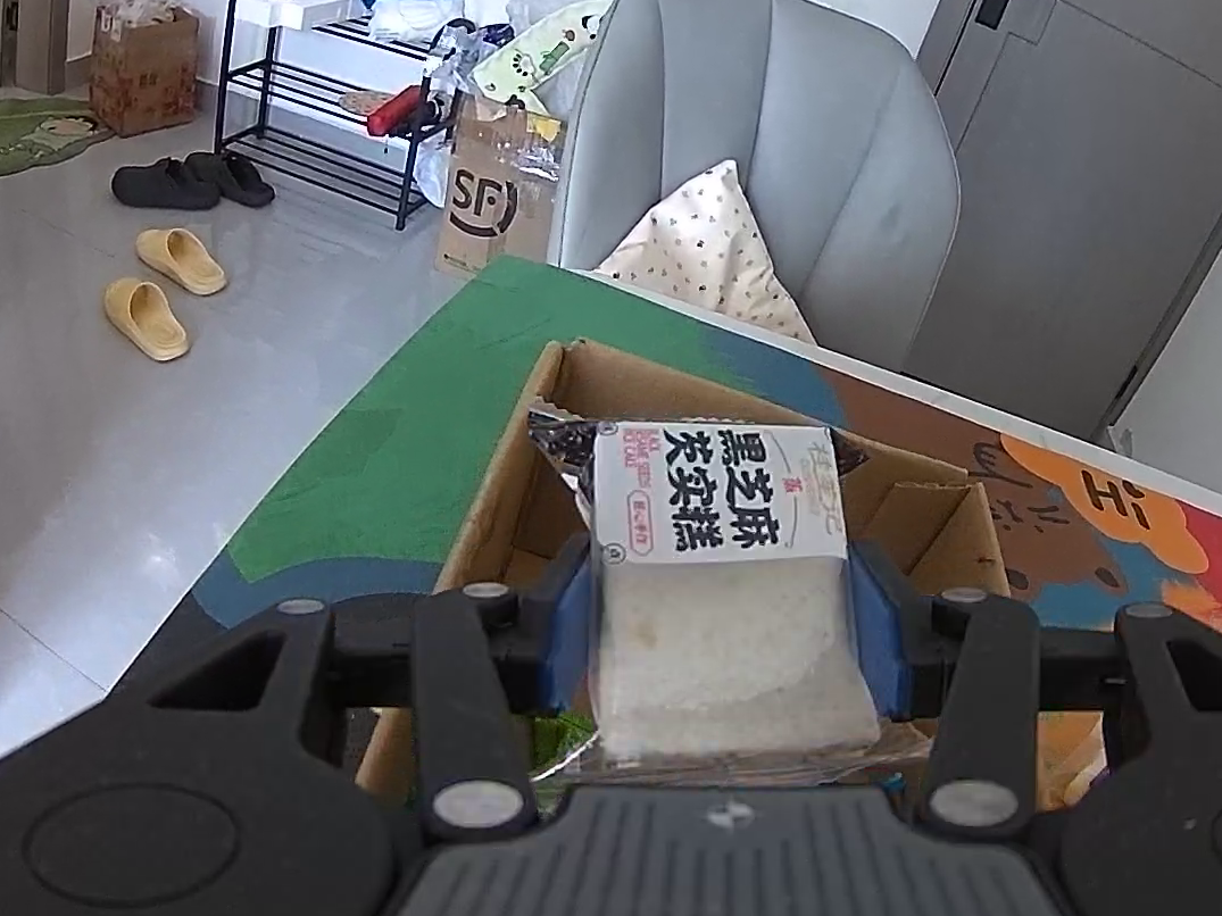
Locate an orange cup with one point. This image doesn't seem to have an orange cup in it.
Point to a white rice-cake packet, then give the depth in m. [725, 571], 0.129 m
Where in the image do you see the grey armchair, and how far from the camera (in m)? [796, 128], 0.881 m
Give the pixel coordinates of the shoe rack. [315, 93]
